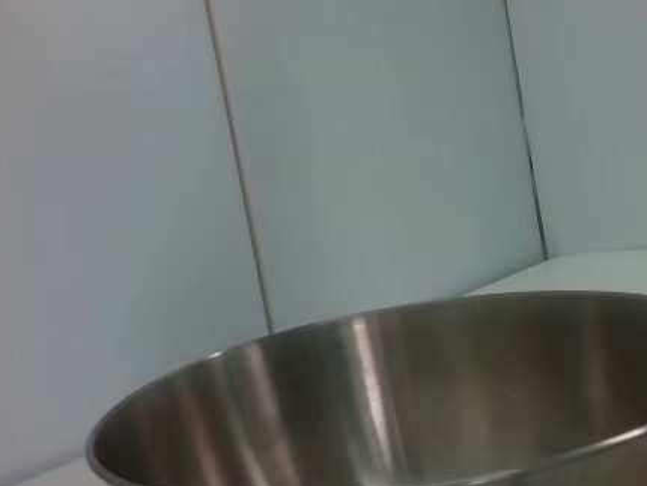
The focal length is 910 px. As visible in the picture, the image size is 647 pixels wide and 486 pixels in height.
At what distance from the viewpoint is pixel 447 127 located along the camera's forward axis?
0.818 metres

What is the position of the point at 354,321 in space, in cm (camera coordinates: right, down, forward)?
(1.3, 3.4, 39.2)

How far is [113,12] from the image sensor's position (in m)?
0.595

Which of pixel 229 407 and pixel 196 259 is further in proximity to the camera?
pixel 196 259

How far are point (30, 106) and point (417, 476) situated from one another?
13.23 inches

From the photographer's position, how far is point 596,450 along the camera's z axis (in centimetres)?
20.7

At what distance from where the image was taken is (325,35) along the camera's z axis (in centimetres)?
71.8

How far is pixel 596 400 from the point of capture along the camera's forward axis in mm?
337

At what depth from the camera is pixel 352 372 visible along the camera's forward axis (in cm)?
38.5

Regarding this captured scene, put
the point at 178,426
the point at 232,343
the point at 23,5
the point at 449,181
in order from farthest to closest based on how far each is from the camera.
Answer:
the point at 449,181 > the point at 232,343 > the point at 23,5 > the point at 178,426

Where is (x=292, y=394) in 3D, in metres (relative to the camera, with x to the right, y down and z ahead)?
(-0.013, 0.062, 0.375)

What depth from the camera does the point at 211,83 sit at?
648mm

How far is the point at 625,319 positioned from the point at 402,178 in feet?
1.508

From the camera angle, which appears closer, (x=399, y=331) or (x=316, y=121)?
(x=399, y=331)

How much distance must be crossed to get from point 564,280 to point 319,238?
9.30 inches

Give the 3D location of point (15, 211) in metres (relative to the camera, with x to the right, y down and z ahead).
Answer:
(-0.187, -0.019, 0.556)

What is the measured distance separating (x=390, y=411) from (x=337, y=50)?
1.346 ft

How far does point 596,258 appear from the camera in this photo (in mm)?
879

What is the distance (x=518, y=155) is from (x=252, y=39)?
0.331 metres

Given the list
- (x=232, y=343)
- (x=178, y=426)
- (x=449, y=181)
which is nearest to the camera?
(x=178, y=426)

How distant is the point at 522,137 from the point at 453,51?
0.411 feet

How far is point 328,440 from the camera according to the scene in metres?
0.375

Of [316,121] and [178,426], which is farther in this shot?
[316,121]
